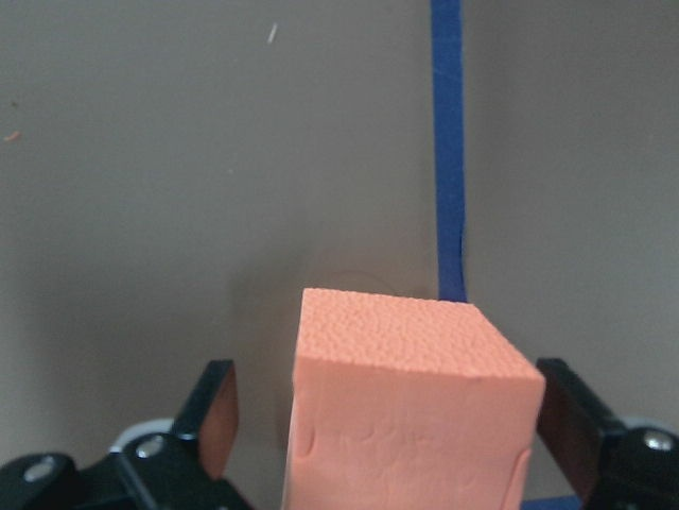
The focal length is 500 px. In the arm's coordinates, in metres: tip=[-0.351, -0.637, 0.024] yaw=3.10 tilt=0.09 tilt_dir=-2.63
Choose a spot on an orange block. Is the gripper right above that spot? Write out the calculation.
Orange block: at (416, 406)
Spot straight below the gripper: (383, 373)
Gap right in the image ~ 0.001 m
Gap up in the image ~ 0.012 m, after correcting for the viewing angle (in raw pixels, the point is below the landing spot)
Image right, in the arm's axes = (cos(yaw), sin(yaw)) = (cos(3.10), sin(3.10)) = (-0.999, 0.042)
Image up, in the arm's axes = (-sin(yaw), cos(yaw)) = (-0.042, -0.999)
Move = gap right * image right + gap up * image up = 0.001 * (-0.999, 0.042) + 0.012 * (-0.042, -0.999) = (-0.002, -0.012) m
New position = tip + move = (-0.351, -0.637) + (-0.002, -0.012) = (-0.353, -0.649) m
Distance to move = sqrt((-0.002)**2 + (-0.012)**2) = 0.012 m
Lined up (within 0.02 m)? 0.012 < 0.02, so yes
